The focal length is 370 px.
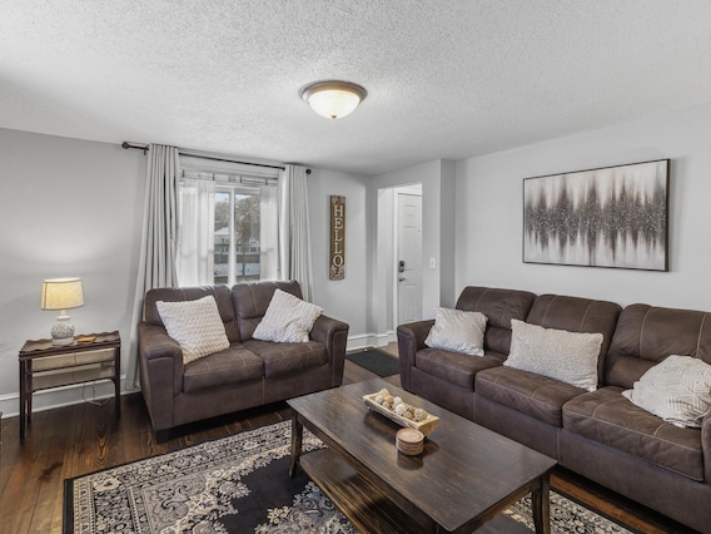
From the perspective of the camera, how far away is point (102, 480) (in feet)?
7.11

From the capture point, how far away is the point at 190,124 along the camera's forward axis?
295 cm

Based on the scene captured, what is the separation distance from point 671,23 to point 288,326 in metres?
3.19

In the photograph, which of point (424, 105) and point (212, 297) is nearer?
point (424, 105)

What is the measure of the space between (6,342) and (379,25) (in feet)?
12.3

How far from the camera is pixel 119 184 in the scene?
3.47 m

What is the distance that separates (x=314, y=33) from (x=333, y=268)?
334cm

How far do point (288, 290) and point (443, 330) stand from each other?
171 cm

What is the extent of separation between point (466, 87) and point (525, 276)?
211cm

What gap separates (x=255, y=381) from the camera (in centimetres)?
303

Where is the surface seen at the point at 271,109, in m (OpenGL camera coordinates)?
(-0.61, 1.13, -2.65)

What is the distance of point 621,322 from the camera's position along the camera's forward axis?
2.85 metres

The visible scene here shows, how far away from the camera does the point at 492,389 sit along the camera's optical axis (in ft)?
8.96

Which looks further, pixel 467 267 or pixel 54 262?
pixel 467 267

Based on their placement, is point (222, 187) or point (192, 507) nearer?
point (192, 507)

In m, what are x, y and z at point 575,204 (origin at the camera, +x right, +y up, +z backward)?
(1.90, 0.54, -3.34)

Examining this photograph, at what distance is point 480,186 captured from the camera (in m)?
4.14

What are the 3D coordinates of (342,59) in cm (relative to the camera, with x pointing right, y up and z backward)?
(-7, 108, -196)

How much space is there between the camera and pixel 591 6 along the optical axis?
159cm

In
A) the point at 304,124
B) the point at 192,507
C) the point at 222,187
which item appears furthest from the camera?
the point at 222,187

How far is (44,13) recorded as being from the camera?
1506 millimetres

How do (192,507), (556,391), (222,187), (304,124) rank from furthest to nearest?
(222,187)
(304,124)
(556,391)
(192,507)

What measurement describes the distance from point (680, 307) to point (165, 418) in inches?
149
